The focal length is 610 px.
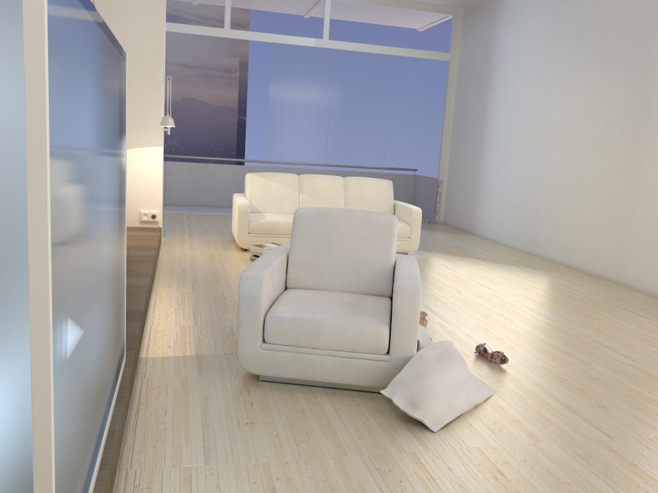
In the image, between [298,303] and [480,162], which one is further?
[480,162]

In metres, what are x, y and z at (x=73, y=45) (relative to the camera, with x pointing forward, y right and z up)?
(1.37, -0.57, 0.45)

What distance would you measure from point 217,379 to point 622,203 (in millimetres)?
4938

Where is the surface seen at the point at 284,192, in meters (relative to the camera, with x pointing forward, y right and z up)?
(7.37, -0.53, 0.65)

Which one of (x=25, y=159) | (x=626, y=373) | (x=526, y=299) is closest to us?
(x=25, y=159)

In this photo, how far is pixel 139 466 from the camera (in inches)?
89.7

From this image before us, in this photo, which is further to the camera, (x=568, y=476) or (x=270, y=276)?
(x=270, y=276)

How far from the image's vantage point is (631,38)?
6.25m

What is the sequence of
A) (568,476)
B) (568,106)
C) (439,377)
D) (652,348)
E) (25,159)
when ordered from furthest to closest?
(568,106)
(652,348)
(439,377)
(568,476)
(25,159)

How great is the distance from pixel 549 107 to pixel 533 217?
139 cm

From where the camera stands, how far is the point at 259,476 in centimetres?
226

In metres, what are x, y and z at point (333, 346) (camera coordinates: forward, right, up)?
(3.05, 0.02, -0.50)

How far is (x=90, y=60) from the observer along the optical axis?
5.30 feet

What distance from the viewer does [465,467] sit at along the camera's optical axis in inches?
95.0

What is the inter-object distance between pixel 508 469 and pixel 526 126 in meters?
6.52

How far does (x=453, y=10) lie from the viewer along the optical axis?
10.1m

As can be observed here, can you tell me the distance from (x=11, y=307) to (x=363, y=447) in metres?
1.72

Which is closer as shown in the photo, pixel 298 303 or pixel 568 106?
pixel 298 303

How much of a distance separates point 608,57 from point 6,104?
22.3ft

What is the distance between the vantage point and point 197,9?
1542cm

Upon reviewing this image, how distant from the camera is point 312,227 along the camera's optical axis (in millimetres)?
3628

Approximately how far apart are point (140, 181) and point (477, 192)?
5.08 m

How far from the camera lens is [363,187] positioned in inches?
300
